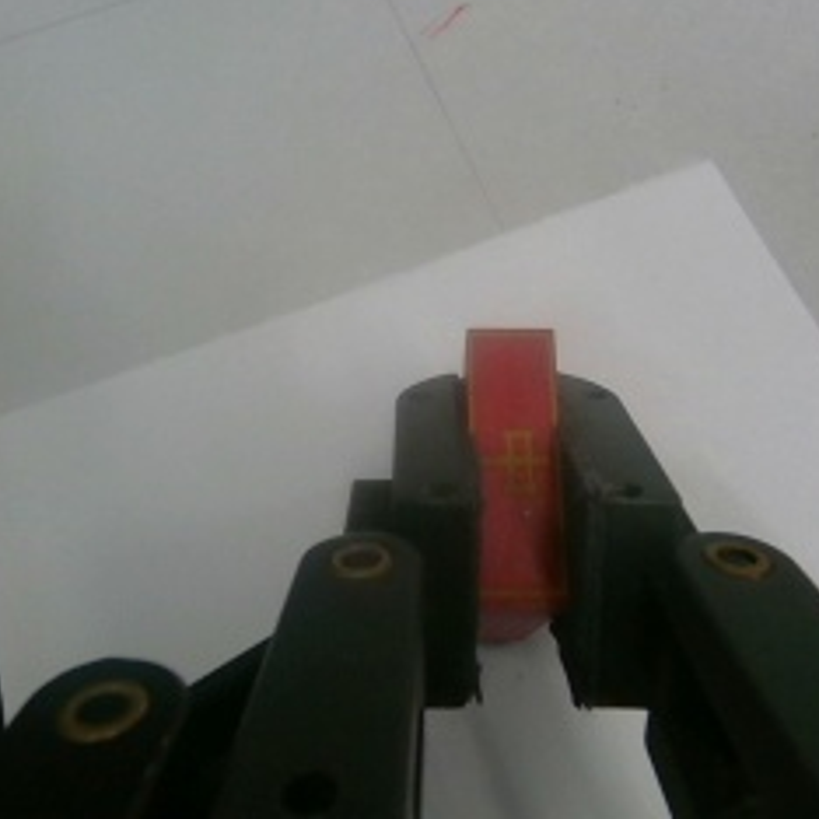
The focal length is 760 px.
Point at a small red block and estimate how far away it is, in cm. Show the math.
Pixel: (519, 467)
Edges: (510, 329), (520, 633)
Size in pixels = sqrt((520 - 510)**2 + (633 - 329)**2) = 304 px
Physical size ~ 3.7 cm
Distance = focal length * physical size / size in pixels = 760 * 3.7 / 304 = 9.2 cm
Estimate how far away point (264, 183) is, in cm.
15.8
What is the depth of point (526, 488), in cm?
9.0
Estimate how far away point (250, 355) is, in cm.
14.2
